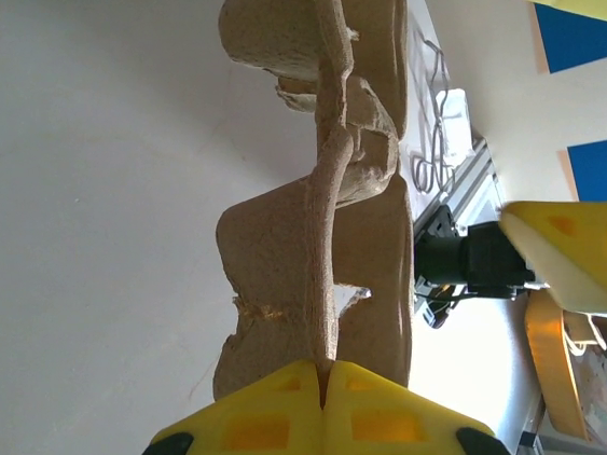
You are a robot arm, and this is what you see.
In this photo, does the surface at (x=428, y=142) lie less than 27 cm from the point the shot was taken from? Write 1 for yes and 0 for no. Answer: 0
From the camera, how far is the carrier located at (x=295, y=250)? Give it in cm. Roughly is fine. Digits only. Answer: 10
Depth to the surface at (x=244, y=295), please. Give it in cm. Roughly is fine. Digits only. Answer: 12
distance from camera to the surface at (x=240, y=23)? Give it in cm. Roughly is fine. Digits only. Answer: 12
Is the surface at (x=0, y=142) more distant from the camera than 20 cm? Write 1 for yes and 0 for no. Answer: 1
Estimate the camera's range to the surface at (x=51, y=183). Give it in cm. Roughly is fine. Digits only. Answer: 27
